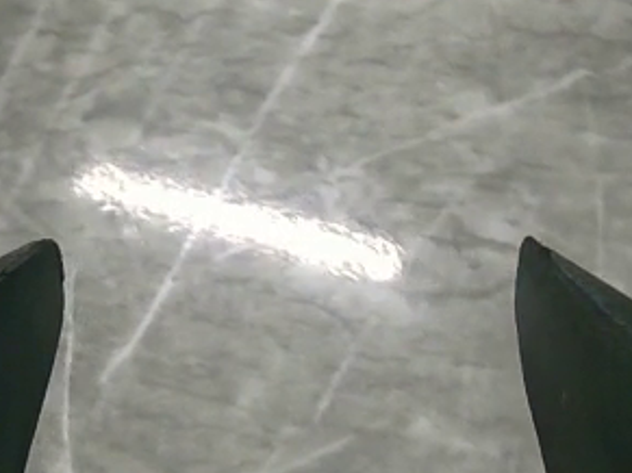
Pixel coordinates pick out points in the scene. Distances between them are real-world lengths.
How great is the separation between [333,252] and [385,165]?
0.038m

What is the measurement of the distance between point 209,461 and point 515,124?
0.586ft

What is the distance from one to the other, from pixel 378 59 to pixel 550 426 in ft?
0.610

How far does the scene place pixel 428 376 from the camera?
0.308m

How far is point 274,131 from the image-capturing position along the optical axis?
1.019 feet

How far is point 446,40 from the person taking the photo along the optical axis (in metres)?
0.283

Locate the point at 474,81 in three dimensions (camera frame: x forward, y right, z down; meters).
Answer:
(0.282, 0.053, -0.052)

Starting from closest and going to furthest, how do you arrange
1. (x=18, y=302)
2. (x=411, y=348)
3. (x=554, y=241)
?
(x=18, y=302) → (x=554, y=241) → (x=411, y=348)

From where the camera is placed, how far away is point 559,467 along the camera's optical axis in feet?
0.411

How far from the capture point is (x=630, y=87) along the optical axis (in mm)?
266

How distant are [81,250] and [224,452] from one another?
9.9 cm

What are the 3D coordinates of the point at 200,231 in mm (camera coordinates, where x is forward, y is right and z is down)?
(329, -44, -3)

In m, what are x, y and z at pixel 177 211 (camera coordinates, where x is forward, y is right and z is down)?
(0.331, -0.054, -0.010)

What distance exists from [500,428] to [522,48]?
0.428ft

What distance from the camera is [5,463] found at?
0.125 m

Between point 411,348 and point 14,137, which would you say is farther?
point 14,137

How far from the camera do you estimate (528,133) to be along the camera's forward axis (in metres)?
0.280

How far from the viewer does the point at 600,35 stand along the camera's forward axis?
26.6 centimetres

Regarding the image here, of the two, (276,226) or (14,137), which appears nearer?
(276,226)

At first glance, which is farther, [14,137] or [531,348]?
[14,137]

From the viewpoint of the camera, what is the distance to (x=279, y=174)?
313 mm

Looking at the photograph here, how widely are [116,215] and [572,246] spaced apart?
0.573ft

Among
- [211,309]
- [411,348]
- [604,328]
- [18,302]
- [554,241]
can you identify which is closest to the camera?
[604,328]
